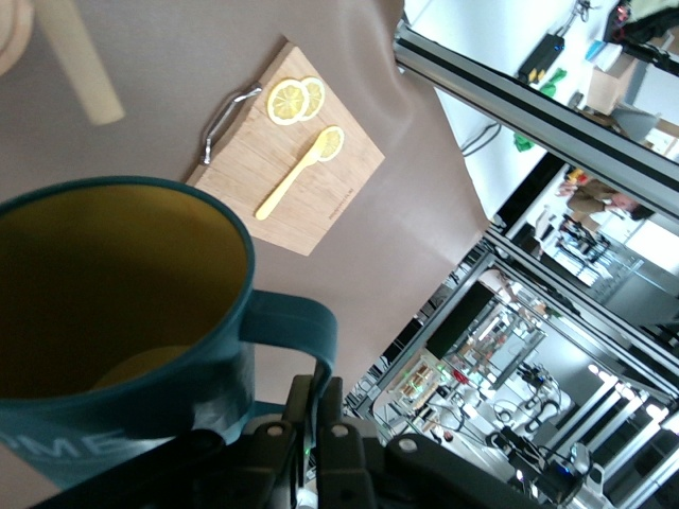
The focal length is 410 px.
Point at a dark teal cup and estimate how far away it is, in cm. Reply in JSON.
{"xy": [133, 313], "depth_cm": 17.3}
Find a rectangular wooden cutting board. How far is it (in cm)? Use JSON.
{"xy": [258, 151], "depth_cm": 53.3}
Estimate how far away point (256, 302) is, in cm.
12.2
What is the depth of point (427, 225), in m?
1.182
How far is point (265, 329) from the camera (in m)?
0.119
